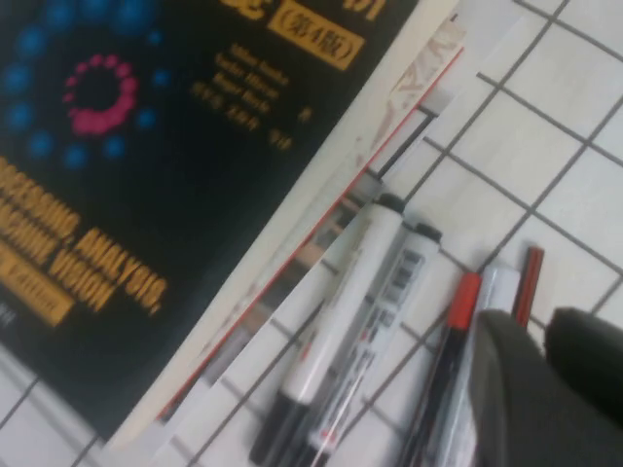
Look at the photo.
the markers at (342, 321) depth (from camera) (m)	0.28
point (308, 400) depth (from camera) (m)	0.28
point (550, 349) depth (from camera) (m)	0.09
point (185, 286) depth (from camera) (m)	0.25
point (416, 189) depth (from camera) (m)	0.30
